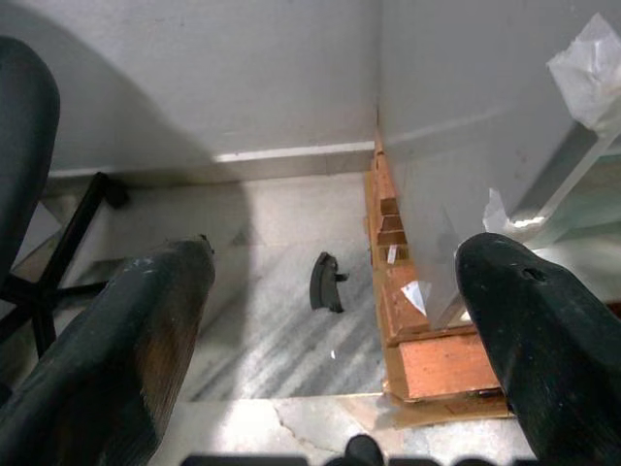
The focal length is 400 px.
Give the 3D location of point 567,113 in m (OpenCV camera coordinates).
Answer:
(0.109, -0.051, 0.168)

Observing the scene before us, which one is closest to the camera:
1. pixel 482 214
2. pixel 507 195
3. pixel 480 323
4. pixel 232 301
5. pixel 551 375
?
pixel 551 375

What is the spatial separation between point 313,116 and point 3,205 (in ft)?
1.73

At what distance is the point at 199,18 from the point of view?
1.971 ft

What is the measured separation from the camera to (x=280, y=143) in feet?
2.76

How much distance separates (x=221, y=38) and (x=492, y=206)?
54.1cm

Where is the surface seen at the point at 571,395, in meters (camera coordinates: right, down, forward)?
(0.041, 0.026, 0.062)

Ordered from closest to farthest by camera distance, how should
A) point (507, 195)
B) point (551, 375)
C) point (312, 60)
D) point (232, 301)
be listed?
point (551, 375)
point (507, 195)
point (312, 60)
point (232, 301)

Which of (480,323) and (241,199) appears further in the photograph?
(241,199)

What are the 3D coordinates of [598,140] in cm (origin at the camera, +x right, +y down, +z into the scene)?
(12.2, -3.9, 16.8)

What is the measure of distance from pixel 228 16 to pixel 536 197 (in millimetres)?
554

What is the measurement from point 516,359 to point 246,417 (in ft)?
2.44

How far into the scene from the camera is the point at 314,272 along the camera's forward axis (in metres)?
0.83

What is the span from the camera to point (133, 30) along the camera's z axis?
616 mm

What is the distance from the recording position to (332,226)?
2.865 ft

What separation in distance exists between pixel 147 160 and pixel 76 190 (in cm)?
21.5

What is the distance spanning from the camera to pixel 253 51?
651 mm

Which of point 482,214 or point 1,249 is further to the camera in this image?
point 1,249

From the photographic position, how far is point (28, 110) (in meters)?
0.49

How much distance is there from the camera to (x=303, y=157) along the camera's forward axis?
34.27 inches

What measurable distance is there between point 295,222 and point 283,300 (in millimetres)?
177

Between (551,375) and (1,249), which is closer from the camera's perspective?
(551,375)

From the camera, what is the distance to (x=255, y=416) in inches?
28.68
